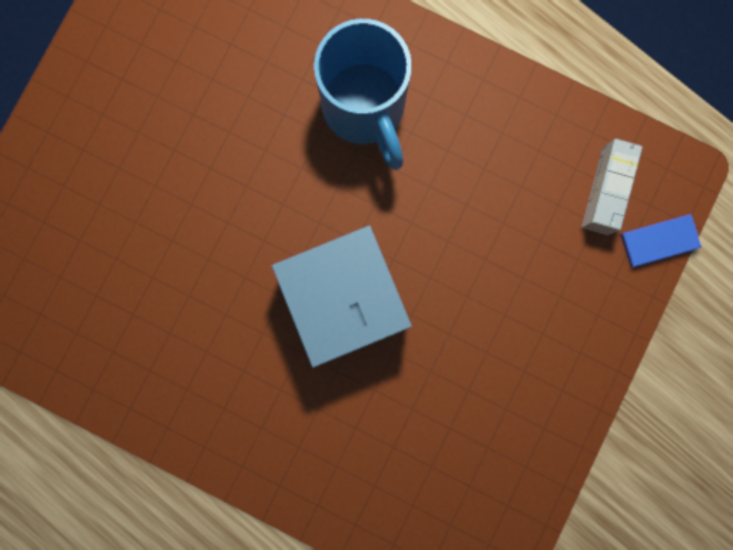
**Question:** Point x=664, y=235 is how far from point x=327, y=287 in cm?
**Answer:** 27.7cm

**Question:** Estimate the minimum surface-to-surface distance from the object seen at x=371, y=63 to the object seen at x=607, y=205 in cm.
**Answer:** 15.4cm

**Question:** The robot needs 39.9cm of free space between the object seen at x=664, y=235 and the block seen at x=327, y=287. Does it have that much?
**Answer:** nope

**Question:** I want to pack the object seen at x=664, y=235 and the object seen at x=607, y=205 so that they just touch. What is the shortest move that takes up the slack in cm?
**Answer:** 0.9cm

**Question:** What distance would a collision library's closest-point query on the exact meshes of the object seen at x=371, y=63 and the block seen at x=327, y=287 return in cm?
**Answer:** 4.9cm

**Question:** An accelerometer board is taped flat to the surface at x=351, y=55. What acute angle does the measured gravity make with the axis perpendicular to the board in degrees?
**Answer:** 90°

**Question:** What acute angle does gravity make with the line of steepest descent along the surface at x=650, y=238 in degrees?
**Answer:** 90°

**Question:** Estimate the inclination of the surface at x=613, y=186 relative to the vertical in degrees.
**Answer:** 90°

